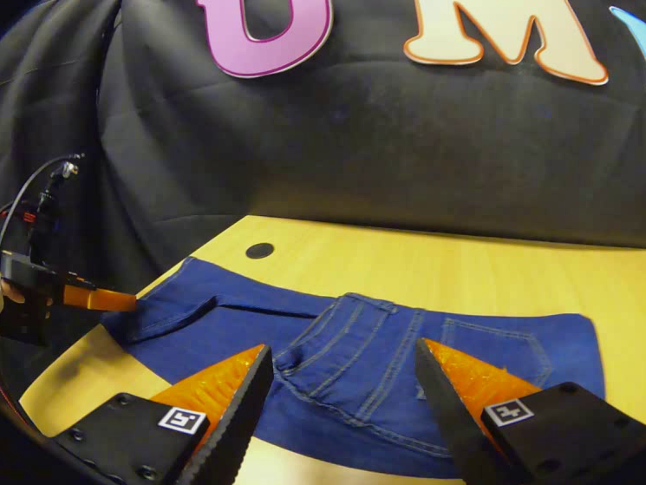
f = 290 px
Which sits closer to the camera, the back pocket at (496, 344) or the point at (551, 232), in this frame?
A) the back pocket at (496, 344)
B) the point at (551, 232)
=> A
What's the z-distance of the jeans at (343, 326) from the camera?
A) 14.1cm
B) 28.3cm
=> B
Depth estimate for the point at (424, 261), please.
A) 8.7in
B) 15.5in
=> B
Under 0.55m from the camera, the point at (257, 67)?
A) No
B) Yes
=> B
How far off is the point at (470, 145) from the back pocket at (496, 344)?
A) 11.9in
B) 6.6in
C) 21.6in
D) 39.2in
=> A
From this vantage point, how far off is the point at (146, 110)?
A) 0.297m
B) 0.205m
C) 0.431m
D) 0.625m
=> C
